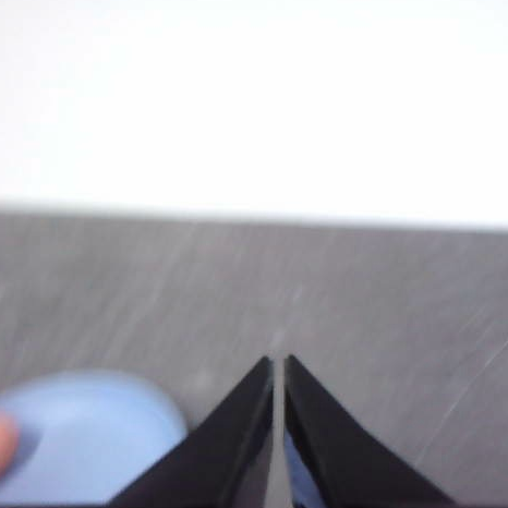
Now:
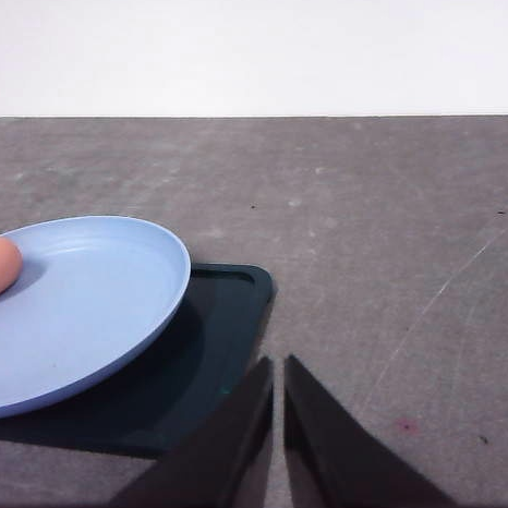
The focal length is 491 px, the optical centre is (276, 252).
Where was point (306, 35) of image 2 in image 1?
[285, 148]
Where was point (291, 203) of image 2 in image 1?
[274, 338]
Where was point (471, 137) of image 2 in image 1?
[438, 255]
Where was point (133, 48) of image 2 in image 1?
[116, 150]
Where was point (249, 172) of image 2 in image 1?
[231, 294]
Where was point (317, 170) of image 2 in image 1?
[298, 293]
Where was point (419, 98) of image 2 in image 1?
[389, 207]
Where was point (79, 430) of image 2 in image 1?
out of view
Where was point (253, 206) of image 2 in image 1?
[237, 342]
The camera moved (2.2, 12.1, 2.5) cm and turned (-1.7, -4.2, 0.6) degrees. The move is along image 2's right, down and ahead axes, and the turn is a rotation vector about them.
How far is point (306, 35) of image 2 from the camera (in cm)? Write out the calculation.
Match in image 1: (285, 148)
Lens distortion: small
With the camera's turn undone = (285, 148) rotated by (1.7, 4.2, -0.6) degrees = (320, 132)
Disparity in y = 132 - 35 = 97 px
Pixels from centre = 132 - 252 = -120 px
Depth = (focal length * move down - pixels from centre * move ahead) / disparity = (491 * 12.1 - (-120) * 2.5) / 97 = (5941.1 - (-300)) / 97 = 6241.1 / 97 = 64.3 cm
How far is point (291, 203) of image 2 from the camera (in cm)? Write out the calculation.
Match in image 1: (274, 338)
Lens distortion: small
With the camera's turn undone = (274, 338) rotated by (1.7, 4.2, -0.6) degrees = (311, 323)
Disparity in y = 323 - 203 = 120 px
Pixels from centre = 323 - 252 = 71 px
Depth = (focal length * move down - pixels from centre * move ahead) / disparity = (491 * 12.1 - 71 * 2.5) / 120 = (5941.1 - 177.5) / 120 = 5763.6 / 120 = 48.0 cm
